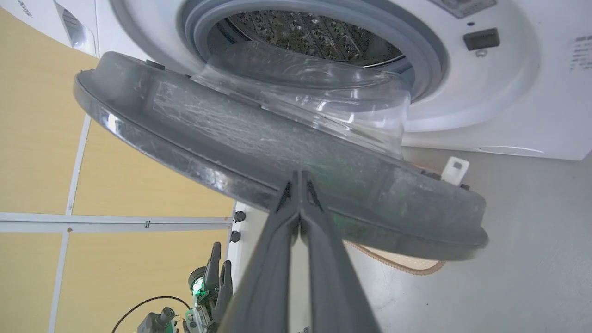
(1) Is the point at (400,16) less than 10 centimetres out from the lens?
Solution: Nope.
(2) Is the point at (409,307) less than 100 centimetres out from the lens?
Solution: Yep.
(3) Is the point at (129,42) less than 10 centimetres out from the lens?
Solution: Nope.
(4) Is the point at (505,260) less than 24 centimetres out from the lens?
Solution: Nope.
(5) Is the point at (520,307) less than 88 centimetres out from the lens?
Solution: Yep.
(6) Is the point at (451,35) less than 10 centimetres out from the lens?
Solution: Nope.
